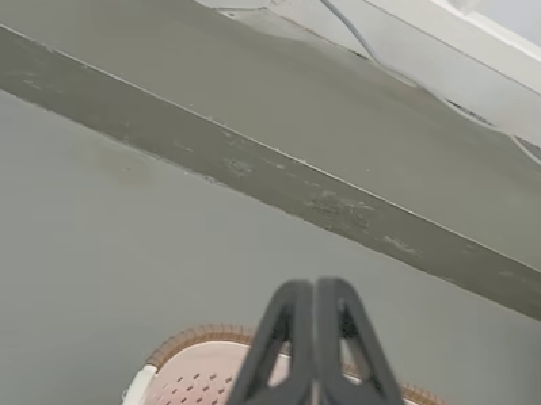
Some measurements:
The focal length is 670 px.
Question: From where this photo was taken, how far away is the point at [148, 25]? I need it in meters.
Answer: 0.816

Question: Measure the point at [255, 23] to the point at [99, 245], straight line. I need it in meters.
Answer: 0.454

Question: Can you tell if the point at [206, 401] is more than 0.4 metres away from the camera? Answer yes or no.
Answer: yes

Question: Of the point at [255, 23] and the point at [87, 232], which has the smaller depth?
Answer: point at [87, 232]

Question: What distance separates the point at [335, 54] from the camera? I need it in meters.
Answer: 0.972

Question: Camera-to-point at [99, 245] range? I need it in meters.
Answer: 0.644

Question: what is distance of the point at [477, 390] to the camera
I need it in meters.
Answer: 0.715

